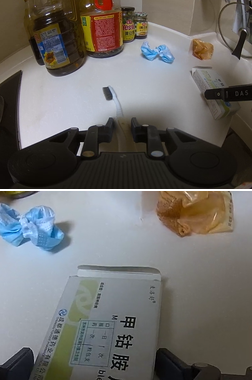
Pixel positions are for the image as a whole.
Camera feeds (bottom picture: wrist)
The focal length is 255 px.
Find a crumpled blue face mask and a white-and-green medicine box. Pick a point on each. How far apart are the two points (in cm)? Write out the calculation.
Crumpled blue face mask: pixel (27, 227), depth: about 25.6 cm
White-and-green medicine box: pixel (104, 328), depth: about 14.3 cm
Offset across the image: about 11.7 cm
Depth offset = 25.6 - 14.3 = 11.3 cm
Total distance = sqrt(offset across the image^2 + depth offset^2) = sqrt(11.7^2 + 11.3^2) = 16.3 cm
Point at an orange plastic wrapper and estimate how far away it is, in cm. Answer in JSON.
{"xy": [193, 207], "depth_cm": 23.0}
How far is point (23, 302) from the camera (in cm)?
22.2
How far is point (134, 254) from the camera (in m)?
0.245
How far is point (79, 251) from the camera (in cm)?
26.0
